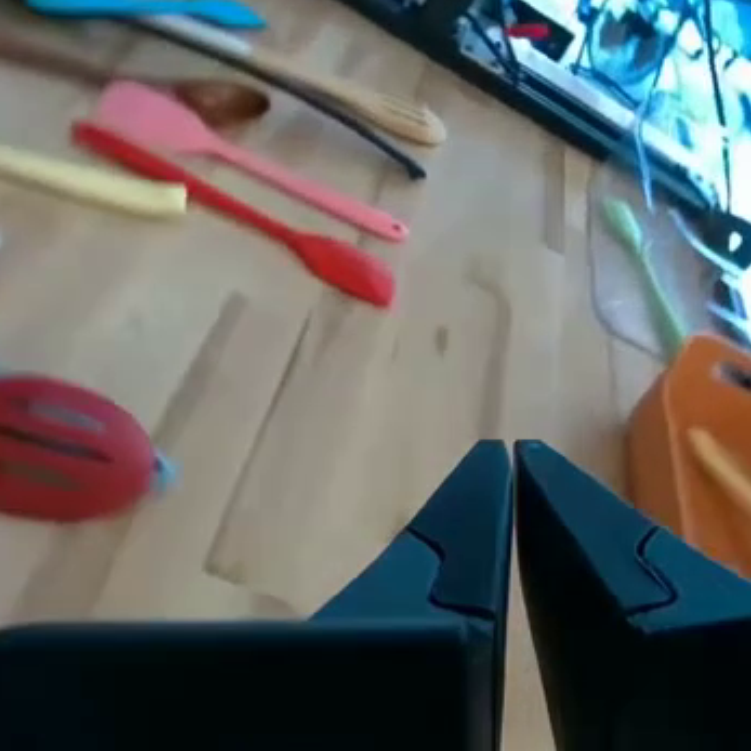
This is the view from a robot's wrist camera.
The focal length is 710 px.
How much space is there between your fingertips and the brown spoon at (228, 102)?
~44.4 centimeters
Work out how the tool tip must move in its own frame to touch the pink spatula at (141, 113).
20.5 centimeters to the left; 4.5 centimeters up; 35.9 centimeters forward
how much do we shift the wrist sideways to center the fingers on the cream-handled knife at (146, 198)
18.2 centimeters to the left
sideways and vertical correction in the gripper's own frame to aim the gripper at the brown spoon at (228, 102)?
16.6 centimeters to the left; 5.0 centimeters up
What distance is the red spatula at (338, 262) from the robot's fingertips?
~35.2 centimeters
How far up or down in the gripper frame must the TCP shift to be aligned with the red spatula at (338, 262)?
4.4 centimeters down
